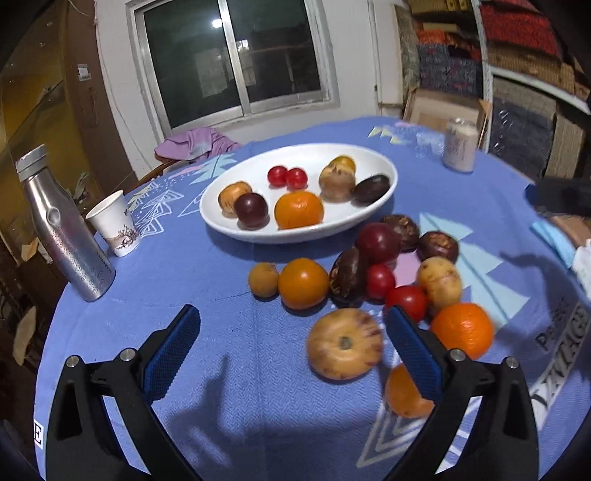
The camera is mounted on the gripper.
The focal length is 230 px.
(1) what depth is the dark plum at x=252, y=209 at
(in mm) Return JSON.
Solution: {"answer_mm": 234}
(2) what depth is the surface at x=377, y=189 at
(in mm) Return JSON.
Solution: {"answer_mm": 225}
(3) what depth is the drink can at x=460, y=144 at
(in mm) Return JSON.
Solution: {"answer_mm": 275}
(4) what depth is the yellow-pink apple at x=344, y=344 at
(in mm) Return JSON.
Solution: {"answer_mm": 117}
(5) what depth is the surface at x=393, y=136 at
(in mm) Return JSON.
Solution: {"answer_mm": 451}
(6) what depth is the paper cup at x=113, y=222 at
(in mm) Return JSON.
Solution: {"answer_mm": 248}
